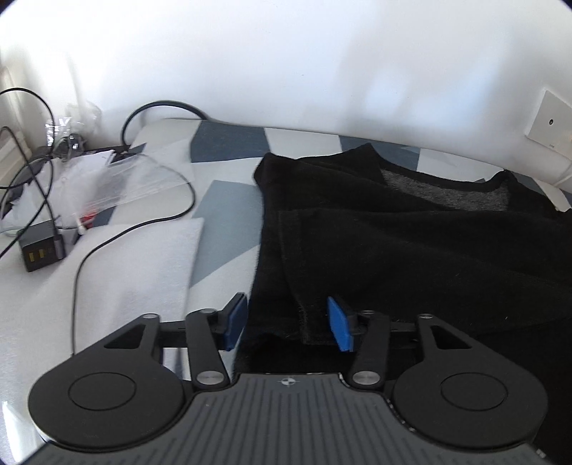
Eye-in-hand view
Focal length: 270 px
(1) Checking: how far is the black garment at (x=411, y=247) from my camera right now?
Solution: Around 17.7 centimetres.
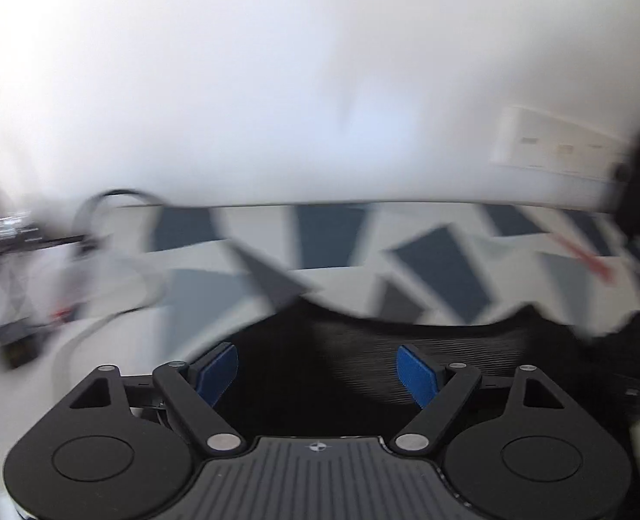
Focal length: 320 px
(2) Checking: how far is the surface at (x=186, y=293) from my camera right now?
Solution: Around 30.5 centimetres.
